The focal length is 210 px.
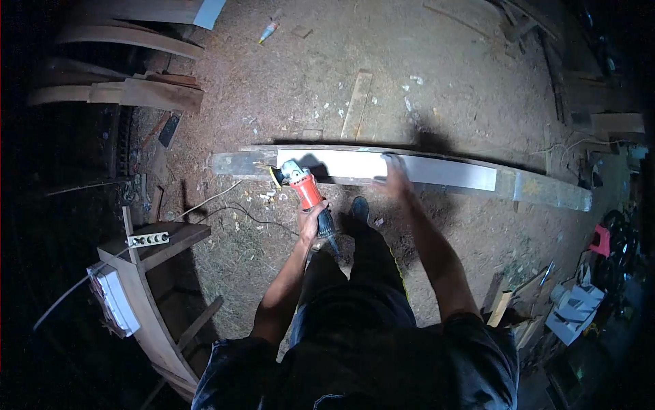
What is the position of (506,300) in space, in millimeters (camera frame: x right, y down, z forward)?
(1136, 611, 917)

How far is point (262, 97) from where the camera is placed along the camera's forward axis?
1.16 m

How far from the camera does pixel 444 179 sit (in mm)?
718

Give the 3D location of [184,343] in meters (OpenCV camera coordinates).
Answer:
(-0.898, 0.831, 0.831)

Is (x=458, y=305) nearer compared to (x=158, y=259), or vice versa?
(x=458, y=305)

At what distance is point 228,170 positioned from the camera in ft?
2.56

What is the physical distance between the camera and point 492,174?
0.68 m

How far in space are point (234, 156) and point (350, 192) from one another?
723 millimetres

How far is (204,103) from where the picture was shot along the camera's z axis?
117.3 cm

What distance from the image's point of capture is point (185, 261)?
4.394 ft

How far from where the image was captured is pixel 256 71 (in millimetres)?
1121

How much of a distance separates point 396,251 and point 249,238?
996 mm

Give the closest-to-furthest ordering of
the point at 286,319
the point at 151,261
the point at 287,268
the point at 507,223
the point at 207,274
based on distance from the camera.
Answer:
1. the point at 286,319
2. the point at 287,268
3. the point at 151,261
4. the point at 507,223
5. the point at 207,274

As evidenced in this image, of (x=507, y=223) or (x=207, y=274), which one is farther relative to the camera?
(x=207, y=274)

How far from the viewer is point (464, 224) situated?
1253 mm

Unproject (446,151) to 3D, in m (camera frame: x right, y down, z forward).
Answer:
(0.691, -0.334, 1.115)

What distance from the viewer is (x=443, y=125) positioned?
1089 millimetres

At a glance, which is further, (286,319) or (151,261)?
(151,261)

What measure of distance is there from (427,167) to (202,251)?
5.272 feet

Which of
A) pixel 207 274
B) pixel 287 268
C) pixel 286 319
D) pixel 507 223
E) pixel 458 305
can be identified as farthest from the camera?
pixel 207 274

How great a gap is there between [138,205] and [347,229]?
1.95 metres

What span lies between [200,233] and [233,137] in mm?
685

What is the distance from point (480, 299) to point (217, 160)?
2.11m
